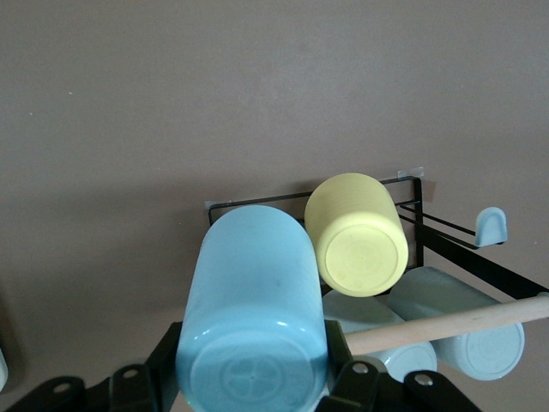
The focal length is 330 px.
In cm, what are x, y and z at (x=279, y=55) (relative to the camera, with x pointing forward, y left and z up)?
(32.1, -0.2, 15.0)

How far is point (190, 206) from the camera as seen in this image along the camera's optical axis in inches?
13.40

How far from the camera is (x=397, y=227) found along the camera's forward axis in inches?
7.91

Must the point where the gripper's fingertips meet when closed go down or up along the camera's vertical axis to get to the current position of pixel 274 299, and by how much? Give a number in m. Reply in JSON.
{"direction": "up", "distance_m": 0.029}

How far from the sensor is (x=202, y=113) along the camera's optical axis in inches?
12.71

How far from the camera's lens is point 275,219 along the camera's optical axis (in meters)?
0.185

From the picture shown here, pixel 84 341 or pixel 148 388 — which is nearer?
pixel 148 388

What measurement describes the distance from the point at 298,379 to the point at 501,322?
0.153m

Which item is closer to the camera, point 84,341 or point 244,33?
point 244,33

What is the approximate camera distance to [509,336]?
0.228 metres

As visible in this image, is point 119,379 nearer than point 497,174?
Yes

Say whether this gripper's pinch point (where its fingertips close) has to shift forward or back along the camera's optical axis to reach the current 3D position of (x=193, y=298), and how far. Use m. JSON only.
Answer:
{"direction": "back", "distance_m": 0.024}

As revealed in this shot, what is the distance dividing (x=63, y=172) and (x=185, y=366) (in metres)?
0.277

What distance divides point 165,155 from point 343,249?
21.0 centimetres

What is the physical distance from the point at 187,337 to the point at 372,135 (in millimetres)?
295

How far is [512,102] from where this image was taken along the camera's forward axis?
1.202ft

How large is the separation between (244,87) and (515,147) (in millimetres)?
314

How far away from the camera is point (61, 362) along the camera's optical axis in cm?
35.7

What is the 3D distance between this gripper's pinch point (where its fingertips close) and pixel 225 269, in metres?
0.044

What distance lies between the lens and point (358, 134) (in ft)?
1.147

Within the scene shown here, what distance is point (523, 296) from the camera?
22.8cm

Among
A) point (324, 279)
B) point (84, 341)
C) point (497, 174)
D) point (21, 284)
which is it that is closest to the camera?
point (324, 279)

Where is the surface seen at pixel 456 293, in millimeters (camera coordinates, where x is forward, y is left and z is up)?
(251, -136, -64)

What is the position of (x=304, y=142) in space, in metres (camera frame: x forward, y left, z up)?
(0.343, -0.029, 0.069)

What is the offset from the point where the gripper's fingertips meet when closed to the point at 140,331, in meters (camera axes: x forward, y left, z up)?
(0.198, 0.140, -0.071)

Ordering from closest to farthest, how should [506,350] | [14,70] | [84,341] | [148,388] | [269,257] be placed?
[148,388] → [269,257] → [506,350] → [14,70] → [84,341]

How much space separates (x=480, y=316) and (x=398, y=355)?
5.6 cm
